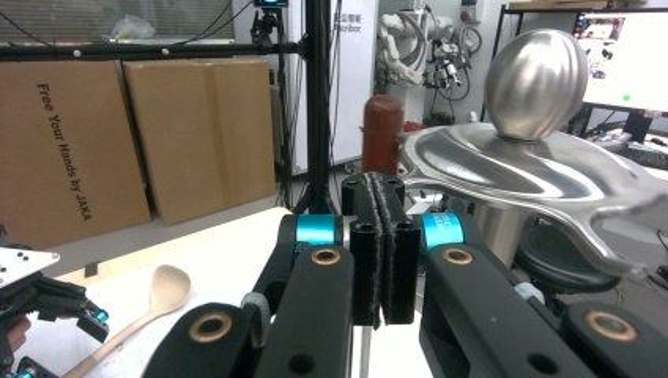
* **pixel (x=126, y=142) distance from lens:** 182 centimeters.
* **camera distance pixel (x=389, y=43) minus pixel (x=175, y=230):** 84 centimeters.
* **pixel (x=147, y=111) depth value:** 174 centimeters.
* **pixel (x=509, y=57) depth:** 11 centimeters.
* **distance camera to pixel (x=192, y=147):** 195 centimeters.
* **depth reading for pixel (x=237, y=207):** 226 centimeters.
